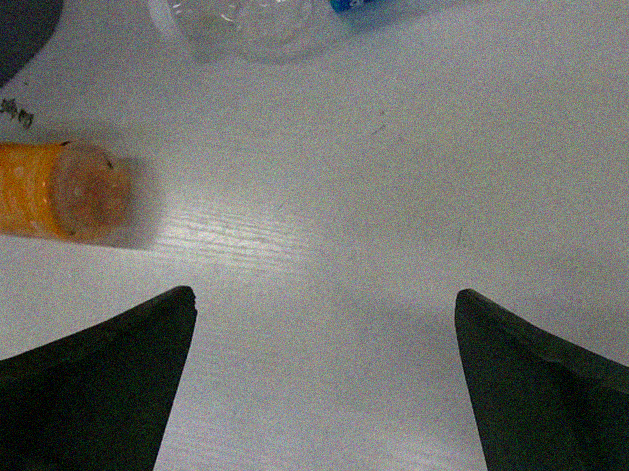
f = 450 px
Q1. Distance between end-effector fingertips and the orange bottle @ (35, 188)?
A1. 19.4 cm away.

